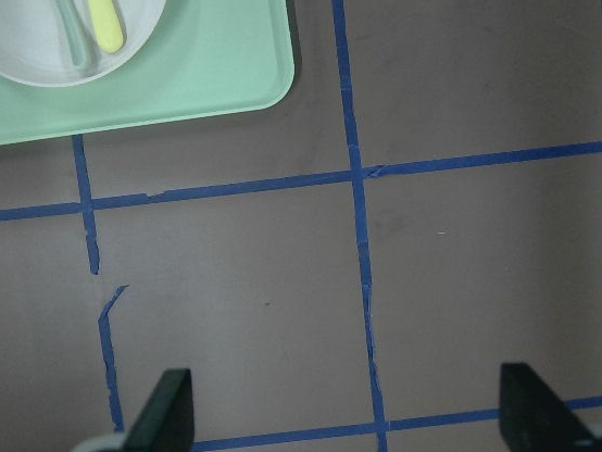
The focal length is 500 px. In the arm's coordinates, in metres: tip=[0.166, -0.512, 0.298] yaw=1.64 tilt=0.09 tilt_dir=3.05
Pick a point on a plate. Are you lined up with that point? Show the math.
Plate: pixel (10, 26)
Where the gripper would land: (317, 254)
Offset right in the picture ~ -0.260 m
Offset up in the picture ~ 0.203 m
Picture right, in the arm's axes = (cos(yaw), sin(yaw)) = (cos(1.64), sin(1.64)) = (-0.069, 0.998)
Picture up, in the arm's axes = (-sin(yaw), cos(yaw)) = (-0.998, -0.069)
Move = offset right * picture right + offset up * picture up = -0.260 * (-0.069, 0.998) + 0.203 * (-0.998, -0.069) = (-0.185, -0.273) m
Goal = tip + move = (0.166, -0.512) + (-0.185, -0.273) = (-0.019, -0.785) m
Length of the move = sqrt((-0.185)**2 + (-0.273)**2) = 0.330 m
Lined up (within 0.02 m)? 0.330 >= 0.02, so no
